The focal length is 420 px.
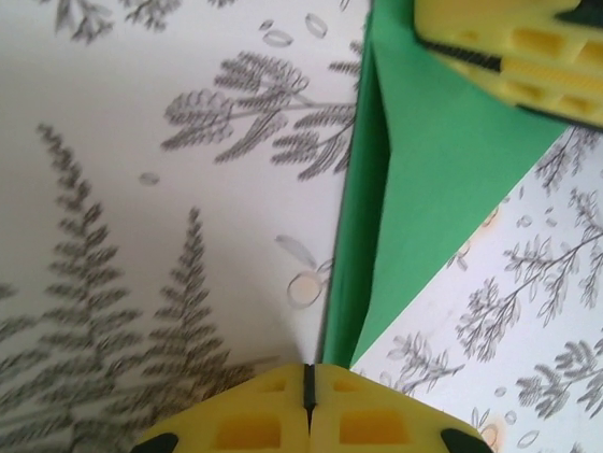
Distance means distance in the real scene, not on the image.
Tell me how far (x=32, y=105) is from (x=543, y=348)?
0.529 feet

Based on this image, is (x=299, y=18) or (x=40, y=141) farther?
(x=299, y=18)

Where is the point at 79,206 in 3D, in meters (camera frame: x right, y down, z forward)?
(-0.038, -0.004, 0.072)

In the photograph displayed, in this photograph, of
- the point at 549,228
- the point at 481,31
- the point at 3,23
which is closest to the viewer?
the point at 3,23

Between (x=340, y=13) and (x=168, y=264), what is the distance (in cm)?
6.7

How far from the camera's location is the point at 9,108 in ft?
0.216

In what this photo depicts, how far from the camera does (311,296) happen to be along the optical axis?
0.096m

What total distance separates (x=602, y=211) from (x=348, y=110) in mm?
121

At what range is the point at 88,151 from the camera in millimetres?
72

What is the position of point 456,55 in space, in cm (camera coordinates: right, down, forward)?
(3.8, -4.1, 10.1)

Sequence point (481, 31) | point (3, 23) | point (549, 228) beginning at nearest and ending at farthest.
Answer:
point (3, 23), point (481, 31), point (549, 228)

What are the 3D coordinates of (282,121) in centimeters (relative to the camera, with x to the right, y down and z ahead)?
(-0.4, -2.2, 8.9)

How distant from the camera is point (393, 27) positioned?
0.101 m

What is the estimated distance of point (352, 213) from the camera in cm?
10.0

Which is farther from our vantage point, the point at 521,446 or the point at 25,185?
the point at 521,446

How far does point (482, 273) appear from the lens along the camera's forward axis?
0.410 feet

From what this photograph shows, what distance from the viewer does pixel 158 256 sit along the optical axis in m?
0.079

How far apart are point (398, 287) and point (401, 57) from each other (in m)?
0.058

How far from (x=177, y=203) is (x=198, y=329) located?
0.025 metres

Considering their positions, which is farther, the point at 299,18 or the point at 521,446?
the point at 521,446

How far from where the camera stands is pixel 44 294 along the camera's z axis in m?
0.070

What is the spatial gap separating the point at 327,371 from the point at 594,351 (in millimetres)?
136

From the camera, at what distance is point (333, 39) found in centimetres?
9.4
